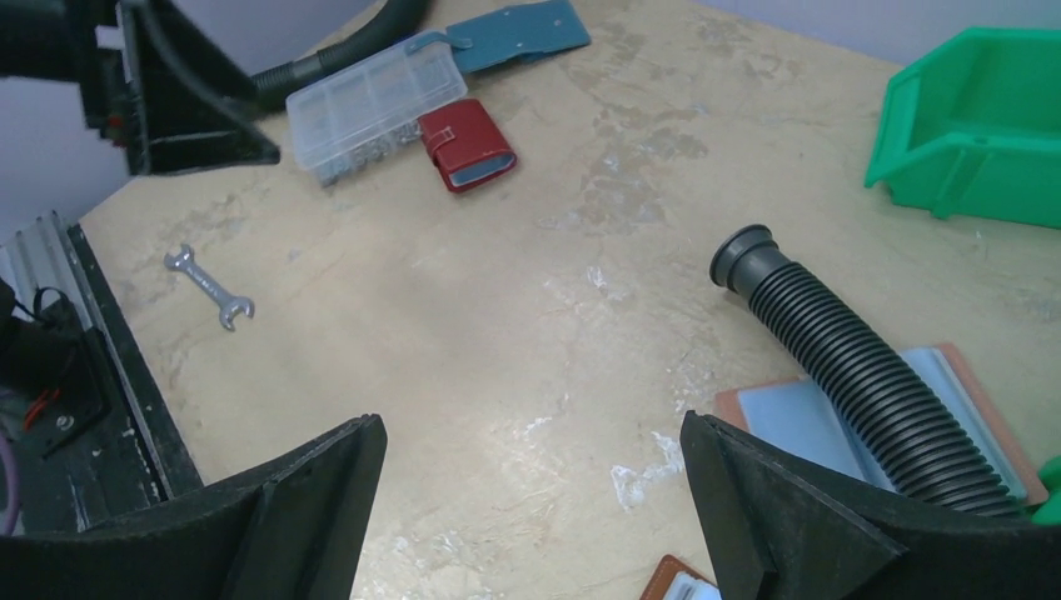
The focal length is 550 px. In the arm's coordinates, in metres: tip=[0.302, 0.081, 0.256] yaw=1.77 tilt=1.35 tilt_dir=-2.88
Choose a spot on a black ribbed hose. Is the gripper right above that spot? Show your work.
Black ribbed hose: at (941, 474)
Spot straight below the gripper: (628, 575)
Error right in the picture: about 0.169 m
Error up in the picture: about 0.029 m
Picture right, in the arm's axes = (cos(yaw), sin(yaw)) = (cos(1.77), sin(1.77)) = (-0.198, 0.980)
Picture up, in the arm's axes = (-sin(yaw), cos(yaw)) = (-0.980, -0.198)
Move = error right * picture right + error up * picture up = 0.169 * (-0.198, 0.980) + 0.029 * (-0.980, -0.198) = (-0.062, 0.160) m
Goal = tip + move = (0.302, 0.081) + (-0.062, 0.160) = (0.240, 0.241) m
Length of the move = sqrt((-0.062)^2 + 0.160^2) = 0.172 m
Lined up (within 0.02 m)? 0.172 >= 0.02, so no
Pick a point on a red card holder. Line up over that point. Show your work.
Red card holder: at (469, 150)
Spot straight below the gripper: (628, 575)
Error right in the picture: about -0.112 m
Error up in the picture: about 0.379 m
Picture right, in the arm's axes = (cos(yaw), sin(yaw)) = (cos(1.77), sin(1.77)) = (-0.198, 0.980)
Picture up, in the arm's axes = (-sin(yaw), cos(yaw)) = (-0.980, -0.198)
Move = error right * picture right + error up * picture up = -0.112 * (-0.198, 0.980) + 0.379 * (-0.980, -0.198) = (-0.349, -0.185) m
Goal = tip + move = (0.302, 0.081) + (-0.349, -0.185) = (-0.047, -0.104) m
Length of the move = sqrt((-0.349)^2 + (-0.185)^2) = 0.395 m
Lined up already (within 0.02 m)? 0.395 >= 0.02, so no
